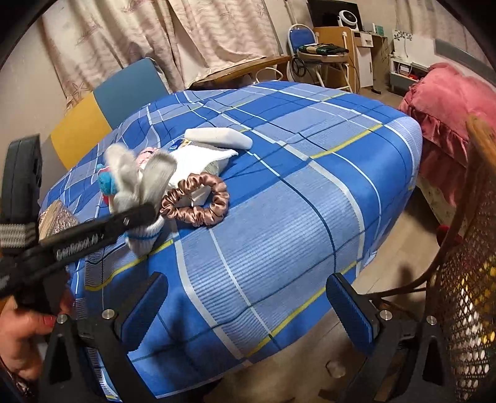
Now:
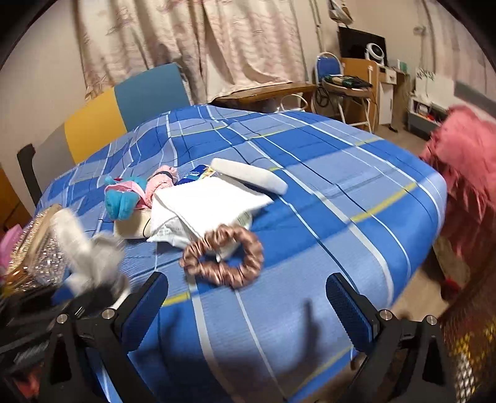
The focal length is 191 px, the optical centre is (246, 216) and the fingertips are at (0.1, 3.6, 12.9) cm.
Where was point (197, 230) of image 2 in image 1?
[174, 184]
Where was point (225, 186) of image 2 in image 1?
[197, 149]
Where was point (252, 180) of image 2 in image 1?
[219, 140]
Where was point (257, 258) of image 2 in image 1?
[222, 195]
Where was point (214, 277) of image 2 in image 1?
[189, 218]
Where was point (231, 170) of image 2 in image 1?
[201, 135]
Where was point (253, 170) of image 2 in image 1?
[219, 131]
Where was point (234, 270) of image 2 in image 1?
[205, 209]
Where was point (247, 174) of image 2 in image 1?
[215, 135]
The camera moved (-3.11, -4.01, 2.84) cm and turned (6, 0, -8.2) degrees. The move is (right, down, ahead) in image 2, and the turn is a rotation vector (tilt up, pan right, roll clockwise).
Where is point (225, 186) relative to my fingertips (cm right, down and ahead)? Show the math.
In image 1: (197, 149)
Lens distortion: too large to triangulate
Depth by eye ≈ 24.0 cm
Right of the camera = (x - centre x) * depth / focal length = (225 - 246) * 24.0 / 191 = -2.6 cm
Down from the camera = (y - centre y) * depth / focal length = (186 - 216) * 24.0 / 191 = -3.8 cm
Offset = (right, down, depth) - fingertips = (-2.6, -3.8, 24.0) - (0.1, 3.6, 12.9) = (-2.7, -7.4, 11.1) cm
Between the fingers? no
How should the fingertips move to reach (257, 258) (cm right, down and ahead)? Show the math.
In image 1: (222, 195)
Lens distortion: small
With the camera's turn undone = (222, 195) rotated by (-6, 0, 8.2) degrees = (224, 212)
Disparity in y = 212 - 258 = -46 px
Pixels from centre = 212 - 216 = -4 px
Depth = (focal length * move down - pixels from centre * move ahead) / disparity = (191 * (-4.01) - (-4) * 2.84) / (-46) = (-765.91 - (-11.36)) / (-46) = -754.55 / (-46) = 16.4 cm
Right of the camera = (x - centre x) * depth / focal length = (257 - 246) * 16.4 / 191 = 0.9 cm
Down from the camera = (y - centre y) * depth / focal length = (258 - 216) * 16.4 / 191 = 3.6 cm
Offset = (right, down, depth) - fingertips = (0.9, 3.6, 16.4) - (0.1, 3.6, 12.9) = (0.8, 0.0, 3.5) cm
Between the fingers? no
